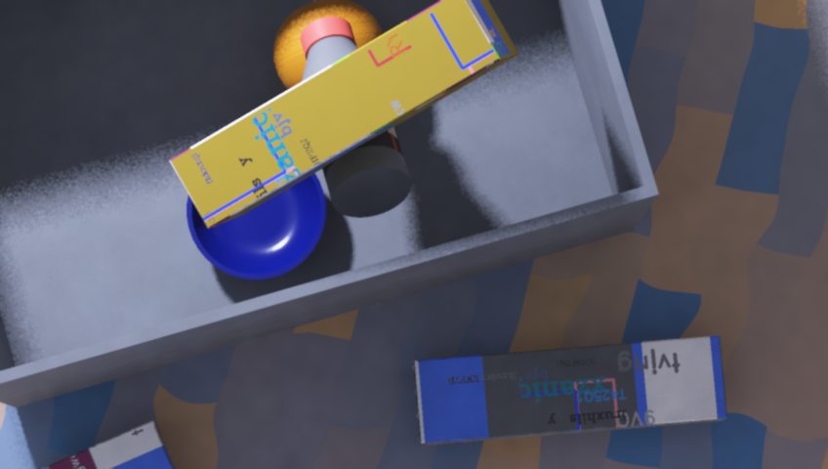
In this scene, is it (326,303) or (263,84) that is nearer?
(326,303)

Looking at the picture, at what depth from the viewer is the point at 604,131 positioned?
1.590m

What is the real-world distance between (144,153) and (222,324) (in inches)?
7.40

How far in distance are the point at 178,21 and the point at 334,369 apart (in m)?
0.229

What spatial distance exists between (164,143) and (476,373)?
0.234 metres

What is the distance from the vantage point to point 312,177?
1.621m

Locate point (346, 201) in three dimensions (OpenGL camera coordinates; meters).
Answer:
(-0.037, 0.018, -1.514)

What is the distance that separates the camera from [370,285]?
1520mm

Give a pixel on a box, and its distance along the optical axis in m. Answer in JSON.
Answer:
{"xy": [569, 390], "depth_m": 1.598}

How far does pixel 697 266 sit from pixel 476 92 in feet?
0.548

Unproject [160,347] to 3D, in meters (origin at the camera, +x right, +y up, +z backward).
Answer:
(-0.139, -0.062, -1.523)

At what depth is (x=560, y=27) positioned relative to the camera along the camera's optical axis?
165.7cm

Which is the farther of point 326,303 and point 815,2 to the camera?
point 815,2

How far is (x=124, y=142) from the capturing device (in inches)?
64.93

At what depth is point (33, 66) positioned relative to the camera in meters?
1.654

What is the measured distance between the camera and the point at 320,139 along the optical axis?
1438 millimetres

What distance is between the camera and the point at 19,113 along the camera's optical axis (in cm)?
165.1
